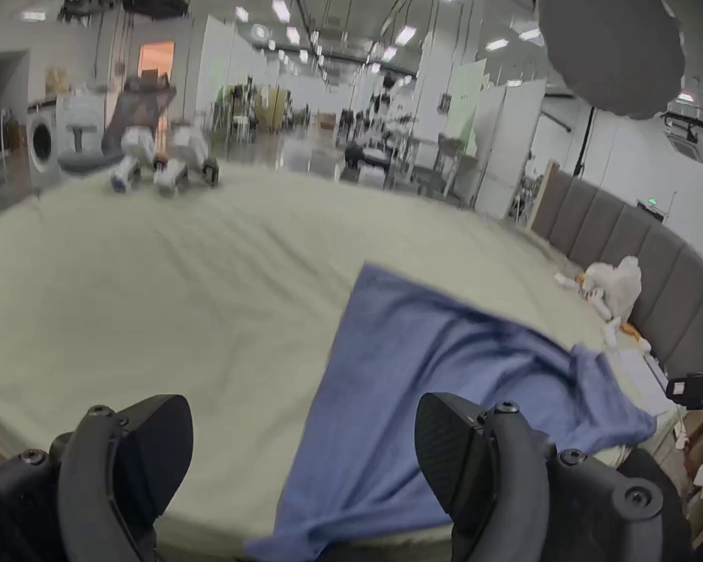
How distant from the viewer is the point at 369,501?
19.9cm

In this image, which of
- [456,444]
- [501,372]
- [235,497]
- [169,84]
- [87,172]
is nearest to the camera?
[456,444]

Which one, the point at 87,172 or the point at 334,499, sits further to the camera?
the point at 87,172

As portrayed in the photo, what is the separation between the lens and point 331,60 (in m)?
5.597

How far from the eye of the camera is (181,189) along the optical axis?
685 mm

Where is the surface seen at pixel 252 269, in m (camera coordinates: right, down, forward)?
(-0.161, -0.019, 0.441)

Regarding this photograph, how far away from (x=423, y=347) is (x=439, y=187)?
4.519m

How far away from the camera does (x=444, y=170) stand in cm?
456.1

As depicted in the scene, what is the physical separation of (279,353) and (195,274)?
19.7 centimetres

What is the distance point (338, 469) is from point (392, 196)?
3.369 ft

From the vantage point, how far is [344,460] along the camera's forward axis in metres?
0.226

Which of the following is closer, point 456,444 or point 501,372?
point 456,444

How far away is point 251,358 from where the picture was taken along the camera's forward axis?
29.5cm

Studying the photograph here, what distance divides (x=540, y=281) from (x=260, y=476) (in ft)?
2.775

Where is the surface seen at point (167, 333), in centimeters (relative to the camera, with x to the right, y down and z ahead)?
(-21.5, 6.6, 28.4)

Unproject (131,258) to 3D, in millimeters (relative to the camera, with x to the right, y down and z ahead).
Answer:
(-365, -35, 374)

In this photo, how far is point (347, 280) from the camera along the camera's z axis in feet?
1.595

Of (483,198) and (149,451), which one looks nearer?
(149,451)

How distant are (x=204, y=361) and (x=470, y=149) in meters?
4.157

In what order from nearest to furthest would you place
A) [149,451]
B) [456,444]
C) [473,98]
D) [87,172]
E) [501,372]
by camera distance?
[149,451] → [456,444] → [501,372] → [87,172] → [473,98]

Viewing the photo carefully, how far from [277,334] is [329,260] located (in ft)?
0.732

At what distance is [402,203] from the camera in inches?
41.32

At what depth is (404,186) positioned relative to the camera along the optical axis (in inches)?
152.83
